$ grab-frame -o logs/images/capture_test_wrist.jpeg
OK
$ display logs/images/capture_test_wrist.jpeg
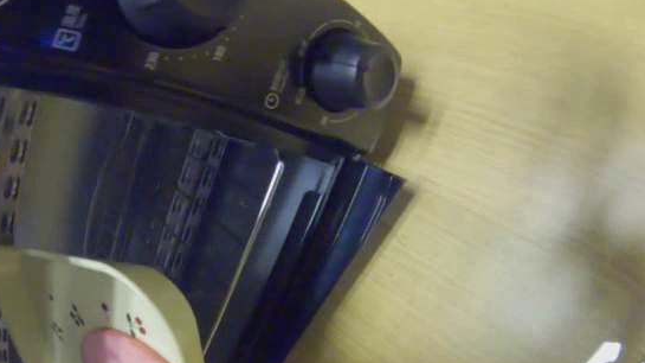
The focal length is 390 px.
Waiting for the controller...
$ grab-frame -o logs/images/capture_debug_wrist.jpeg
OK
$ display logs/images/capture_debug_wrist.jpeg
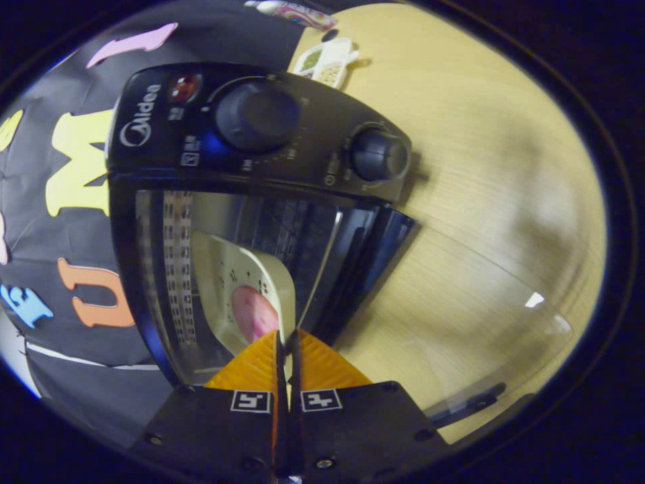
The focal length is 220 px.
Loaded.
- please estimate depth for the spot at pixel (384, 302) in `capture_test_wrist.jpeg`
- It's about 20.1 cm away.
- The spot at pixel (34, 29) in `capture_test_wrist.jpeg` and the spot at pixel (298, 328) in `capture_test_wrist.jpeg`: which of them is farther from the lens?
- It would be the spot at pixel (298, 328) in `capture_test_wrist.jpeg`.
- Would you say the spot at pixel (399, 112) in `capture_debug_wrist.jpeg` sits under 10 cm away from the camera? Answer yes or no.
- No.
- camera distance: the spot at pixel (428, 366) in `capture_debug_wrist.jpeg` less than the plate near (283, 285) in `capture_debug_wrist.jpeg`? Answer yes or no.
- No.
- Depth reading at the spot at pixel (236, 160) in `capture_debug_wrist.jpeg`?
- 7.8 cm from the camera.
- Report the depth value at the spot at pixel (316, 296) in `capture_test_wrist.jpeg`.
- I'd estimate 19.1 cm.
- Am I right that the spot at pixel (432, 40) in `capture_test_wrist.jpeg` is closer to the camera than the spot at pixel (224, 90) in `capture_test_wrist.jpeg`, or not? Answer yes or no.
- No.
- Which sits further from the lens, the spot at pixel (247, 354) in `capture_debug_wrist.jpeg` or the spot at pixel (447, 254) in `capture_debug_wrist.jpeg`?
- The more distant is the spot at pixel (447, 254) in `capture_debug_wrist.jpeg`.
